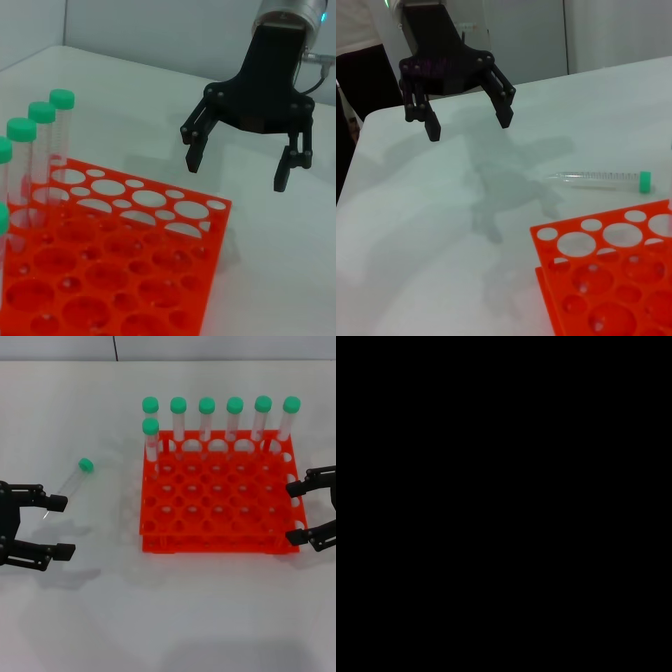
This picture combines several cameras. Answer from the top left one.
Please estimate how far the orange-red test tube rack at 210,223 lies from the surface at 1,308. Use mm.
Best guess: 181 mm.
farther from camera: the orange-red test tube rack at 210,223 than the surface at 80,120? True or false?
False.
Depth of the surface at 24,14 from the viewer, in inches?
Around 30.8 in.
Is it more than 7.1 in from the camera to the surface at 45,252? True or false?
True.
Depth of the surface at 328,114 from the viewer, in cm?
About 85.4 cm from the camera.
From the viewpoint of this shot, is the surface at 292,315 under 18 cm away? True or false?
False.
